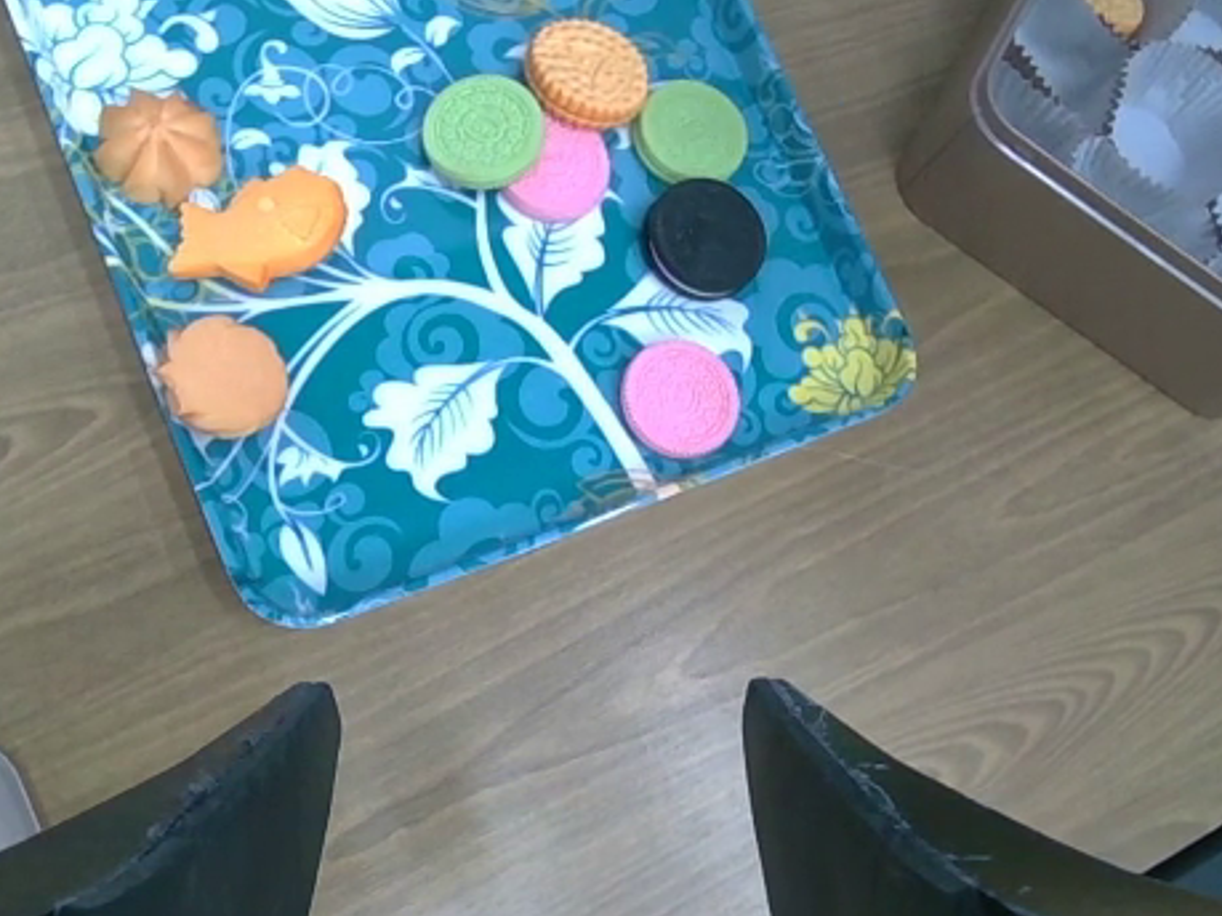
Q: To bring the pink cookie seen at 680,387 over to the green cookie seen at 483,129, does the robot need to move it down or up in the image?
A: up
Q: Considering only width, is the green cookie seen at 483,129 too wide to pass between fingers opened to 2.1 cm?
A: yes
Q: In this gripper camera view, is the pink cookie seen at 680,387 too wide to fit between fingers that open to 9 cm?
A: no
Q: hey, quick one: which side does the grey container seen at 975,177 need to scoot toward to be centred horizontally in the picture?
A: left
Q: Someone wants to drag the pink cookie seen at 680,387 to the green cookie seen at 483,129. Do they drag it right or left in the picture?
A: left
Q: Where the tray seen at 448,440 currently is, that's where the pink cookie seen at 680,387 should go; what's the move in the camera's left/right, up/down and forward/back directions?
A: 8.2 cm to the left, 2.2 cm down, 1.8 cm back
